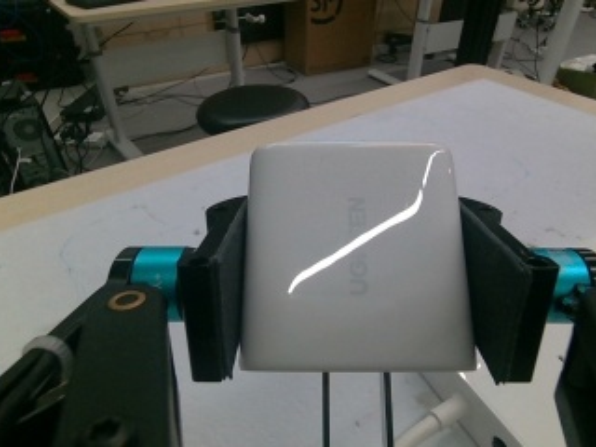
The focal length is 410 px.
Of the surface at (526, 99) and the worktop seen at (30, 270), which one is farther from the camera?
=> That's the surface at (526, 99).
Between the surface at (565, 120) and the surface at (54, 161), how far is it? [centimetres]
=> Best guess: 153.4 centimetres.
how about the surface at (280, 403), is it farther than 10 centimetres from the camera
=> Yes
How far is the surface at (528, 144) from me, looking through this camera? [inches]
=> The camera is 17.5 inches from the surface at (528, 144).
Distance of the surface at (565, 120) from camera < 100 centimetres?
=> Yes
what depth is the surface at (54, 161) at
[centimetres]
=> It's about 145.2 centimetres away.
